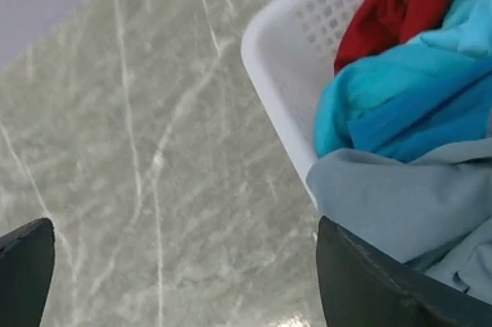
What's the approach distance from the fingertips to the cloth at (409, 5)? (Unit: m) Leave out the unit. 0.239
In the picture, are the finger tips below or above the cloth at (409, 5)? below
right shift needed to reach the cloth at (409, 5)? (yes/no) yes
